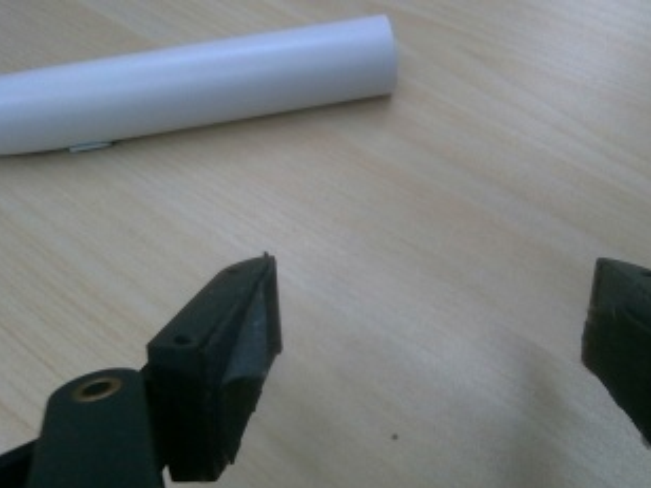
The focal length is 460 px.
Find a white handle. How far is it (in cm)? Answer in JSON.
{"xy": [170, 85], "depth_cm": 14.3}
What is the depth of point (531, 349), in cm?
12.7
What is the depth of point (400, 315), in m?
0.131
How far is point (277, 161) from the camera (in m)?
0.157
